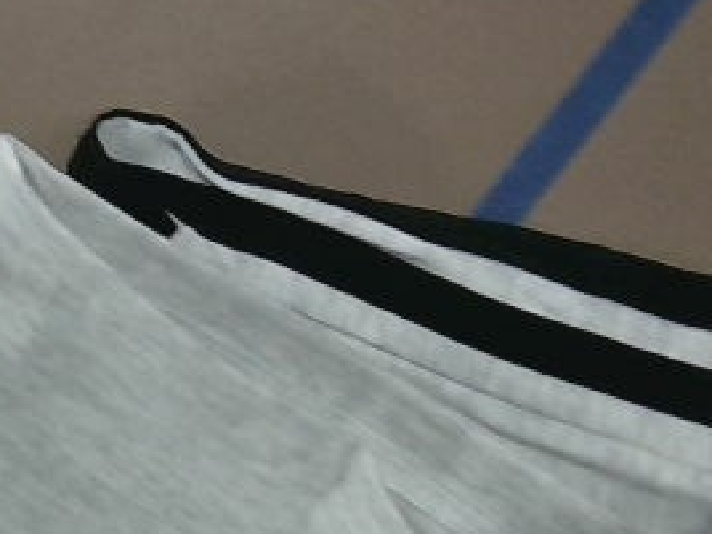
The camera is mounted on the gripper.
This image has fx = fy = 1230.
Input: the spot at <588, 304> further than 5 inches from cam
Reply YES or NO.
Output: YES
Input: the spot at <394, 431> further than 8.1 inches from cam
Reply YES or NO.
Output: YES
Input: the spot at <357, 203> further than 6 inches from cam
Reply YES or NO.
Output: YES
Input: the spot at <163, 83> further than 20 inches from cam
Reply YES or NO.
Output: NO
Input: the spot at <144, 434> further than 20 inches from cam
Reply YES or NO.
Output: NO
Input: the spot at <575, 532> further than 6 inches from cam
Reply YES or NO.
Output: YES
